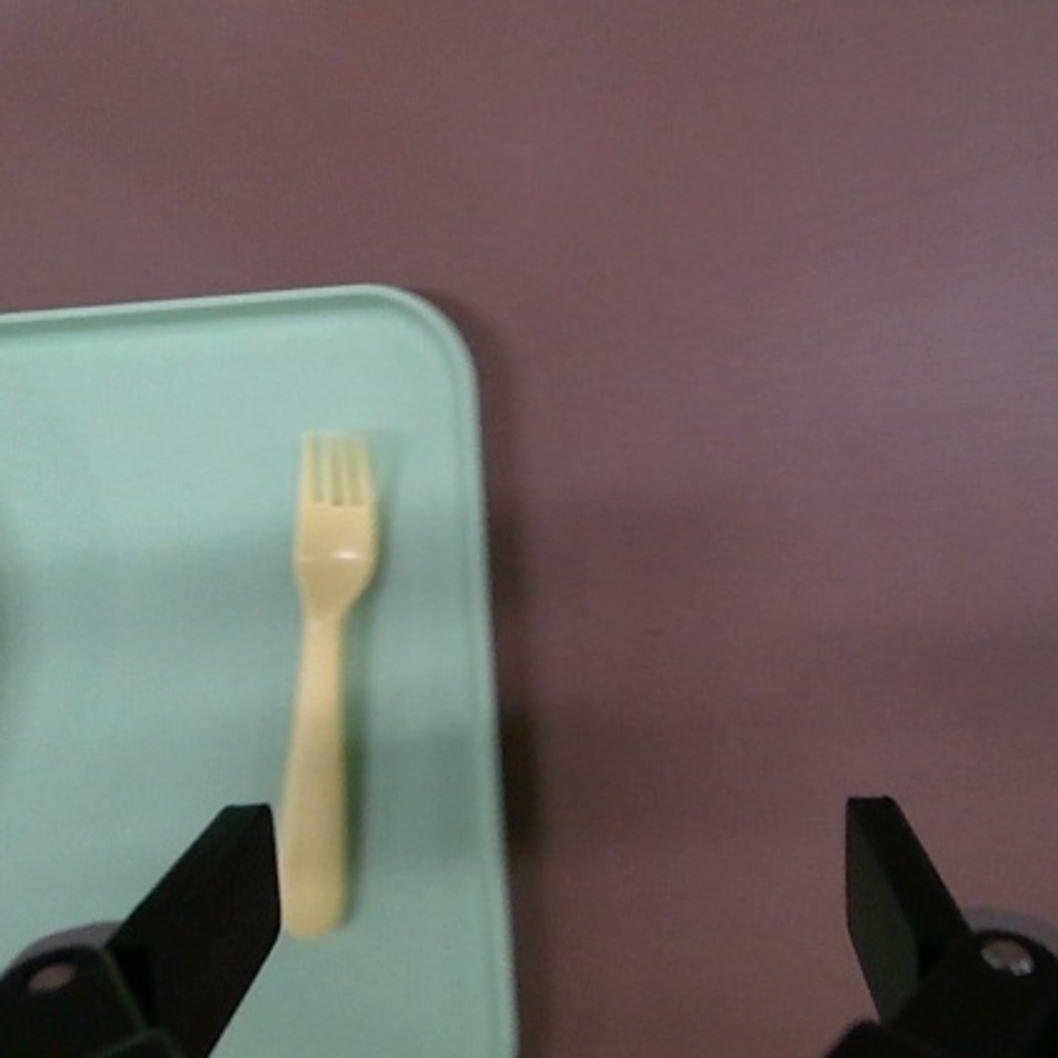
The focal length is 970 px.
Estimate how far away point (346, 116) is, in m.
0.299
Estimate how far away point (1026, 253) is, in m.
0.282
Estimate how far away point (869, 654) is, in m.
0.287
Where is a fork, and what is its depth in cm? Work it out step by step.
Position in the image: (323, 684)
Edge pixels: (316, 937), (342, 435)
Apparent span = sqrt((342 - 316)^2 + (937 - 435)^2) = 503 px
Physical span ≈ 15.6 cm
Distance from the camera = focal length * physical span / apparent span = 970 * 15.6 / 503 = 30.1 cm
